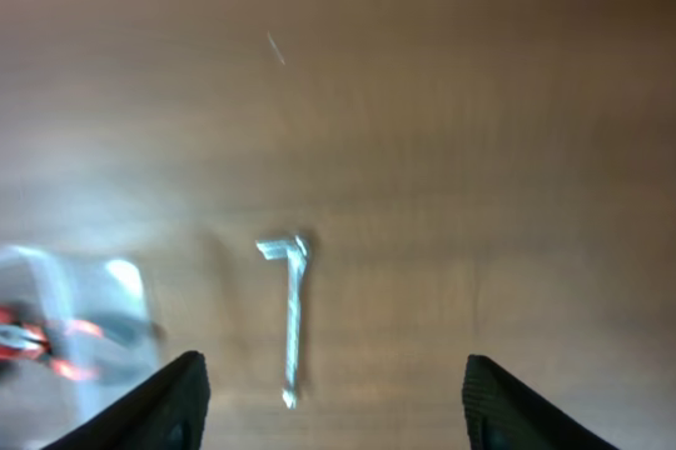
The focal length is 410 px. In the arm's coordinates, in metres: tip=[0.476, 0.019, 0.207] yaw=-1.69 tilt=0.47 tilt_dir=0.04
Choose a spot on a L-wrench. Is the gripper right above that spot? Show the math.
L-wrench: pixel (287, 248)
Going straight down, the gripper lands at: (360, 280)
Error right in the image ≈ -0.056 m
Error up in the image ≈ 0.024 m
Image right, in the arm's axes = (cos(yaw), sin(yaw)) = (cos(-1.69), sin(-1.69)) = (-0.119, -0.993)
Image up, in the arm's axes = (-sin(yaw), cos(yaw)) = (0.993, -0.119)
Move = error right * image right + error up * image up = -0.056 * (-0.119, -0.993) + 0.024 * (0.993, -0.119) = (0.030, 0.053) m
Goal = tip + move = (0.476, 0.019) + (0.030, 0.053) = (0.506, 0.072) m
Length of the move = sqrt(0.030^2 + 0.053^2) = 0.061 m
Lined up (within 0.02 m)? 0.061 >= 0.02, so no
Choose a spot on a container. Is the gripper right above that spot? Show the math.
Container: pixel (31, 406)
Going straight down, the gripper lands at: (360, 280)
Error right in the image ≈ -0.275 m
Error up in the image ≈ -0.110 m
Image right, in the arm's axes = (cos(yaw), sin(yaw)) = (cos(-1.69), sin(-1.69)) = (-0.119, -0.993)
Image up, in the arm's axes = (-sin(yaw), cos(yaw)) = (0.993, -0.119)
Move = error right * image right + error up * image up = -0.275 * (-0.119, -0.993) + (-0.110) * (0.993, -0.119) = (-0.077, 0.286) m
Goal = tip + move = (0.476, 0.019) + (-0.077, 0.286) = (0.399, 0.305) m
Length of the move = sqrt((-0.077)^2 + 0.286^2) = 0.296 m
Lined up (within 0.02 m)? 0.296 >= 0.02, so no
